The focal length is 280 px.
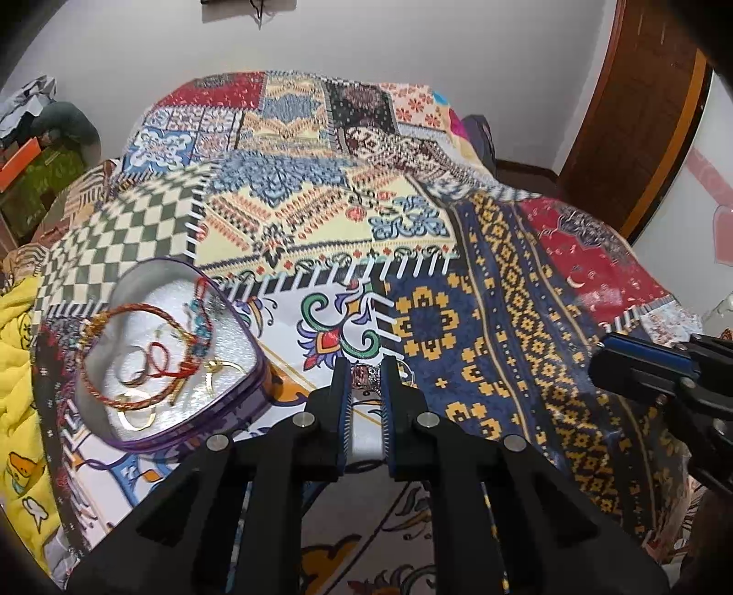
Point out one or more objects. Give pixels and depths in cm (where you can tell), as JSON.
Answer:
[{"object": "yellow cloth", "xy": [19, 366]}, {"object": "sparkly silver ring", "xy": [367, 376]}, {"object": "purple heart-shaped tin", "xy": [248, 403], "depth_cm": 10.8}]

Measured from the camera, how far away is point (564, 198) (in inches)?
61.94

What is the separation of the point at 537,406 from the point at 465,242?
4.63 inches

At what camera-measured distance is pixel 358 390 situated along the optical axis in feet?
0.444

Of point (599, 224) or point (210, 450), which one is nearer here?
point (210, 450)

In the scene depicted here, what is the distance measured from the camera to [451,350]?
0.518 ft

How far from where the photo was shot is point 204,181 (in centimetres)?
17.6

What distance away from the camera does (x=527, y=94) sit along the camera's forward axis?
45.74 inches

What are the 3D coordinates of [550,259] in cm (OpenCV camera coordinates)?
(15.2, -3.0, 19.6)

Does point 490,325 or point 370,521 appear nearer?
point 370,521

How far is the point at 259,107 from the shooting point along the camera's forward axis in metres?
0.446

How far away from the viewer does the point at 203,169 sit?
0.631ft

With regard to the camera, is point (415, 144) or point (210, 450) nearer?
point (210, 450)

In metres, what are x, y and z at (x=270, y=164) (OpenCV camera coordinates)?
(-0.079, -0.107, 0.202)

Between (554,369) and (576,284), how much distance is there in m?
0.075

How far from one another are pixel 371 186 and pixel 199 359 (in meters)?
0.168

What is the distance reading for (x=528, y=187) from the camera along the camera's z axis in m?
1.543

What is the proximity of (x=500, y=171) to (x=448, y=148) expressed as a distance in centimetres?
138.7
